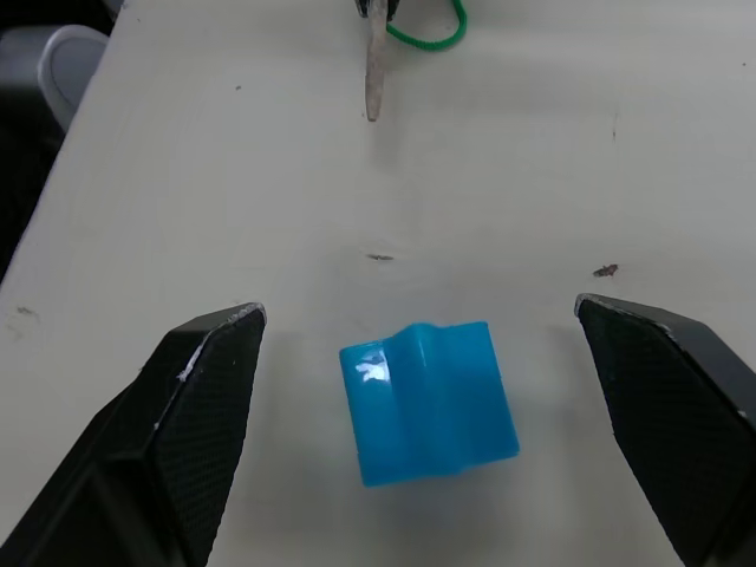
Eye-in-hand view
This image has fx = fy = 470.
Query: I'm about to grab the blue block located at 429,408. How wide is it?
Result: 3.1cm
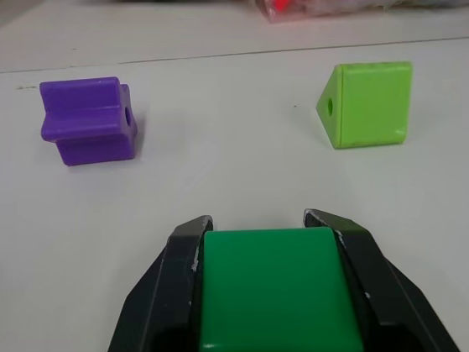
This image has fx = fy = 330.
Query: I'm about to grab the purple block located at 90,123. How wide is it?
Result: 3.7cm
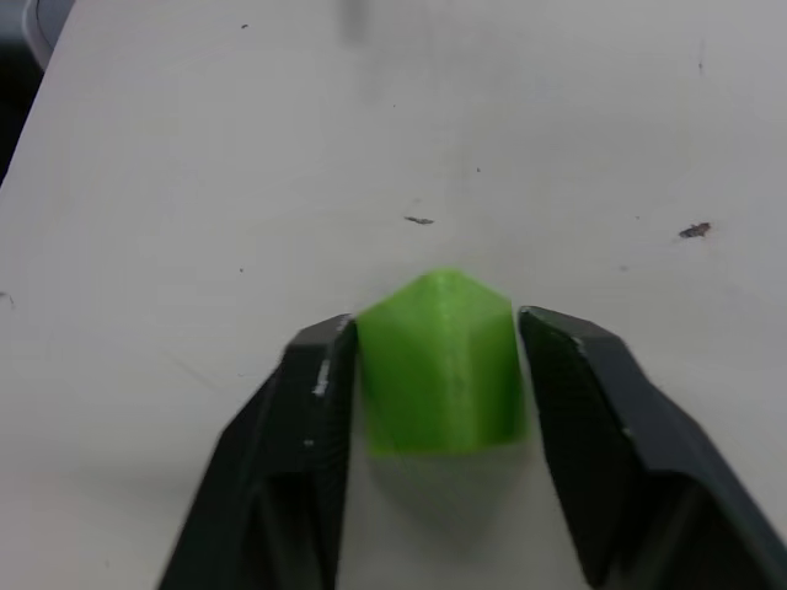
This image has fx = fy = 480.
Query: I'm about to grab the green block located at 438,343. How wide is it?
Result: 3.0cm
